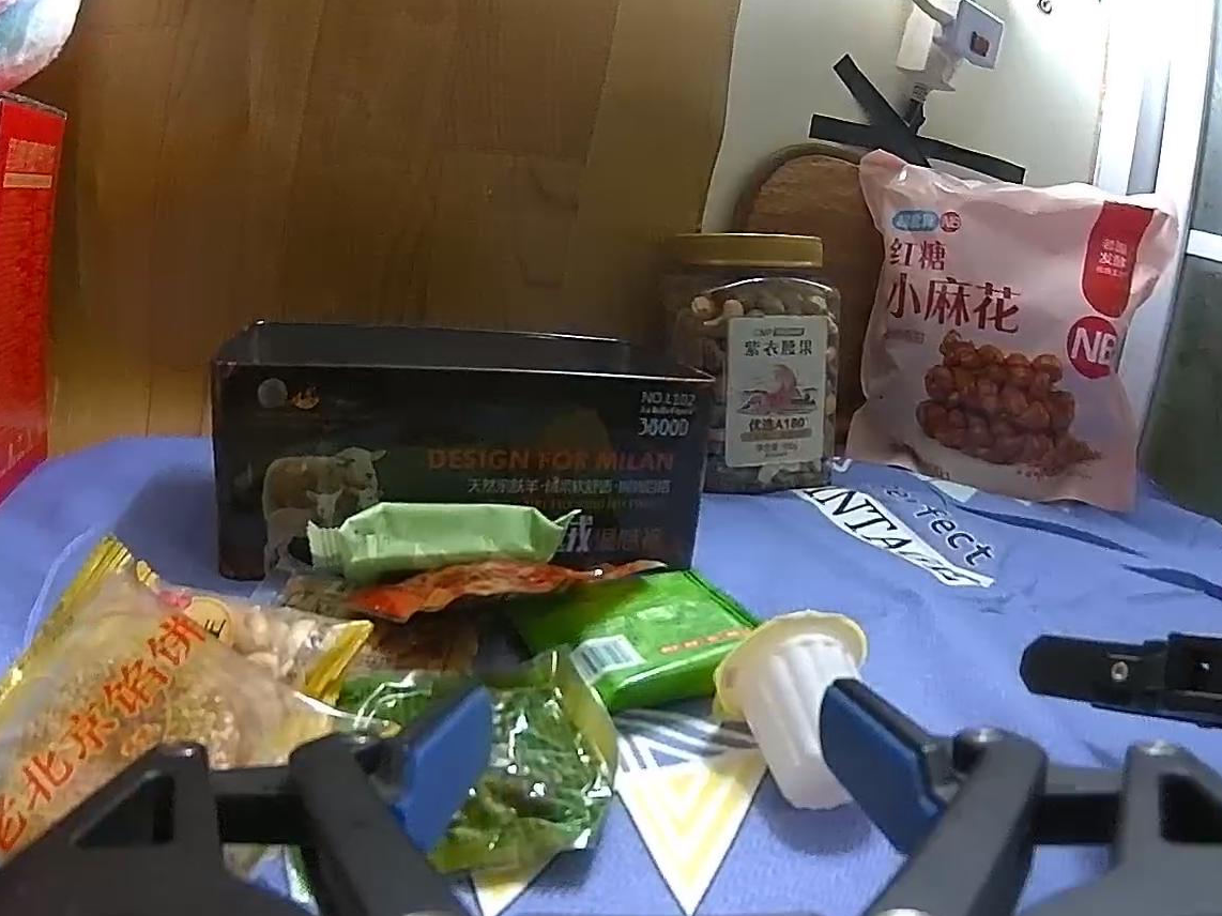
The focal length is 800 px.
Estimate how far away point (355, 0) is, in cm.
36.9
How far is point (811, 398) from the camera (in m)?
0.47
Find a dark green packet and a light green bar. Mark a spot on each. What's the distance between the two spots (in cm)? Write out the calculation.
Dark green packet: at (636, 632), depth ≈ 25.8 cm
Light green bar: at (432, 538), depth ≈ 25.6 cm
Difference across the image ≈ 7.4 cm
Depth difference = 25.8 − 25.6 = 0.2 cm
Straight-line distance = √(difference across the image² + depth difference²) = √(7.4² + 0.2²) = 7.4 cm
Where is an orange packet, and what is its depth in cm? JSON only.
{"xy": [477, 583], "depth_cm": 22.9}
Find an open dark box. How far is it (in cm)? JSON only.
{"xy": [455, 444], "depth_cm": 29.6}
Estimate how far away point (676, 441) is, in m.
0.33
